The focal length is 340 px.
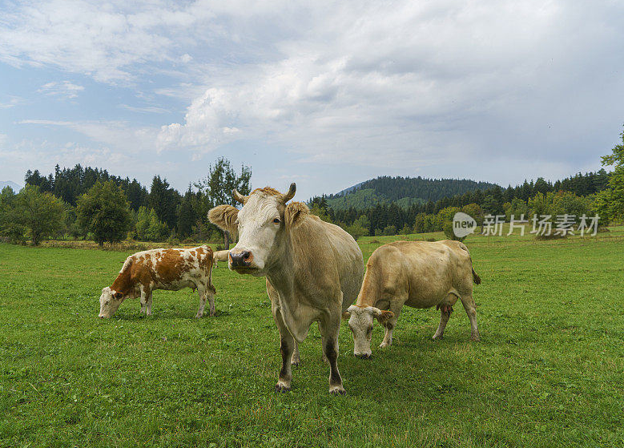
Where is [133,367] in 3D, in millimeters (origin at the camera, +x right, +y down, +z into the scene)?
(-3627, 2914, 6906)

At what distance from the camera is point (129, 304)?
599 inches

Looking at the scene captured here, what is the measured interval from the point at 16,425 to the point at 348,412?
462 cm

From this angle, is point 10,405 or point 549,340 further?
point 549,340

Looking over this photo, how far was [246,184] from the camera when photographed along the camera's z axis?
184ft

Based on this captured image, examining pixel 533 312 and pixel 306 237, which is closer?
pixel 306 237

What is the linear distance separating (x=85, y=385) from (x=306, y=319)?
159 inches

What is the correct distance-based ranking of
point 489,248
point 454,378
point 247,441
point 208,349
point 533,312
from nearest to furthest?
point 247,441 < point 454,378 < point 208,349 < point 533,312 < point 489,248

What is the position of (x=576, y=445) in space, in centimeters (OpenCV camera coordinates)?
(345, 290, 447)

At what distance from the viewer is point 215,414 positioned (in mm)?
5130

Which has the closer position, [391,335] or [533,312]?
[391,335]

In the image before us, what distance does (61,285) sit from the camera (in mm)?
18922

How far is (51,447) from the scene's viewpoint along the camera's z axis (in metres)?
4.24

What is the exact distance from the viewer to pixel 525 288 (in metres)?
18.4

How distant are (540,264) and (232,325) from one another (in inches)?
1093

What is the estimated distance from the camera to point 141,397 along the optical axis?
5.63m

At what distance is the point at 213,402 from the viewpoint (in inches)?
216

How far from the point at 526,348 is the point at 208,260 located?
10.9 meters

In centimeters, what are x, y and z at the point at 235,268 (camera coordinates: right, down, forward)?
(-96, 56, 430)

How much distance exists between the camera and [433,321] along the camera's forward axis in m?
12.1

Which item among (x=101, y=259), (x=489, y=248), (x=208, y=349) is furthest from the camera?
(x=489, y=248)

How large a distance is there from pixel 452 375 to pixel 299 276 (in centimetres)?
399

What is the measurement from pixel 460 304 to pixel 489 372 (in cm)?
870
